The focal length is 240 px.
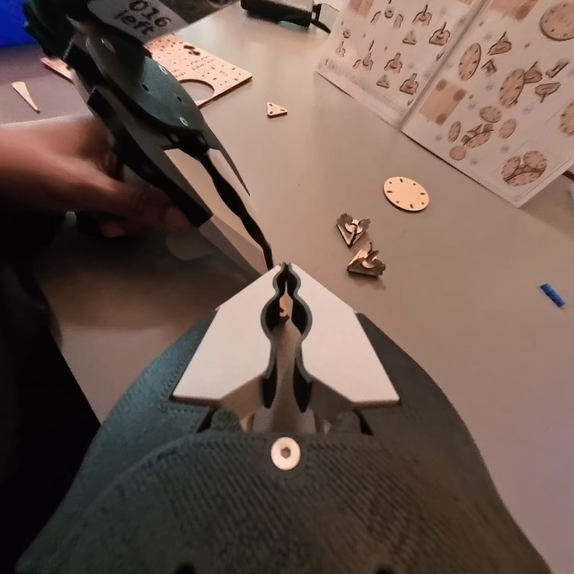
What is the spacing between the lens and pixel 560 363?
0.667 ft

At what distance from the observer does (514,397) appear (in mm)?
185

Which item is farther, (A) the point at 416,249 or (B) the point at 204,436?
(A) the point at 416,249

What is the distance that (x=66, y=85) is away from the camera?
285mm

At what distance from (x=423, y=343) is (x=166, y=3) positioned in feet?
0.862

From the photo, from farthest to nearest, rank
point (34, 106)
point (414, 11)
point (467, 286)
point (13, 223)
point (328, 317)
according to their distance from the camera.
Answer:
point (414, 11) → point (34, 106) → point (467, 286) → point (13, 223) → point (328, 317)

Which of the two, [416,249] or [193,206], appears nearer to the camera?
[193,206]

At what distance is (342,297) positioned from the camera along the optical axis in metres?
0.206

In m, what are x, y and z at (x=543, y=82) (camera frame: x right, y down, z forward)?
(0.262, -0.209, 0.246)

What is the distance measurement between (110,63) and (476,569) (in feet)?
0.675

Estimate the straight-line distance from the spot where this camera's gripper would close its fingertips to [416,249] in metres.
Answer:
0.159

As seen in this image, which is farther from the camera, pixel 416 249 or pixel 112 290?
pixel 416 249

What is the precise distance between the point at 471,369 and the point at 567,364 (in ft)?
0.300

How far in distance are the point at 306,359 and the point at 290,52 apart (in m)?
0.527

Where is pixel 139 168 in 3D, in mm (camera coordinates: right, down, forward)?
(-76, -60, 123)

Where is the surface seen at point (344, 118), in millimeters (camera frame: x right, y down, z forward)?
(80, -233, 334)

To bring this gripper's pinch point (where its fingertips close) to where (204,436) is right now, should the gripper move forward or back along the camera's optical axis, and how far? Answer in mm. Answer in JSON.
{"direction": "back", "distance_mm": 100}

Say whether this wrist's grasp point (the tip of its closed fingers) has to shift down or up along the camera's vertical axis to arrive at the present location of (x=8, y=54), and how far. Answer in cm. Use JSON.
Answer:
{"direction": "up", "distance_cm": 27.1}

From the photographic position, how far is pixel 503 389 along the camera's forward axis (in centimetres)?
18.7

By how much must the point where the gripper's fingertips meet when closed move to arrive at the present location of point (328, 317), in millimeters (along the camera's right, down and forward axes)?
(16, 26, -61)

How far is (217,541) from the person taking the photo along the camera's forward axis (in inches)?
1.54

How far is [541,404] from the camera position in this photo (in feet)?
0.607

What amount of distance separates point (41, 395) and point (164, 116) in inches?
7.07

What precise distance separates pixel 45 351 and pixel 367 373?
20.3 centimetres

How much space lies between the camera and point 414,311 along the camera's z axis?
8.22 inches

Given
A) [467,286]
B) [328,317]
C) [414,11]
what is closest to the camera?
[328,317]

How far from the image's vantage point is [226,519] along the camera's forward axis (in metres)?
0.041
